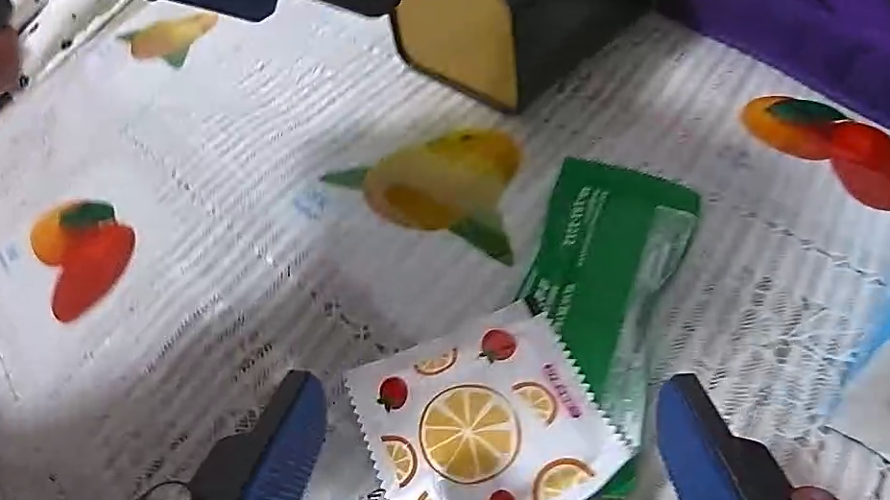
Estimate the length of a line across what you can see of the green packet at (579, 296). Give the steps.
Actual span: about 4.2 cm
Edge pixels: (522, 282), (652, 315)
Apparent span = sqrt((652 - 522)^2 + (315 - 282)^2) = 134 px
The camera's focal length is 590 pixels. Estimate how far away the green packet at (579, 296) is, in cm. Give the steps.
Distance from the camera = focal length * actual span / apparent span = 590 * 4.2 / 134 = 18.5 cm
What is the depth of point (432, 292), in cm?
19.7
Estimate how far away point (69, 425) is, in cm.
17.0
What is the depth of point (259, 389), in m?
0.177
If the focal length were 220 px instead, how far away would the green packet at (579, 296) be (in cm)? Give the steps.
Distance from the camera = focal length * actual span / apparent span = 220 * 4.2 / 134 = 6.9 cm
